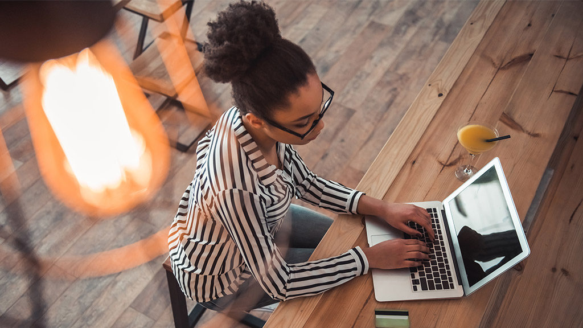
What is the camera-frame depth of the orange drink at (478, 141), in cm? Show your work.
Edges: (456, 135), (497, 135)
True size parallel to the image plane ≈ 12.7 cm
Size in pixels = 497 - 456 = 41 px
Focal length ≈ 450 px
Depth = focal length × true size / size in pixels = 450 × 12.7 / 41 = 139.4 cm
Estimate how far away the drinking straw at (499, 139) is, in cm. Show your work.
Edges: (485, 141), (510, 136)
True size parallel to the image plane ≈ 7.5 cm
Size in pixels = √((510 - 485)² + (141 - 136)²) = 25 px
Depth = focal length × true size / size in pixels = 450 × 7.5 / 25 = 135.0 cm
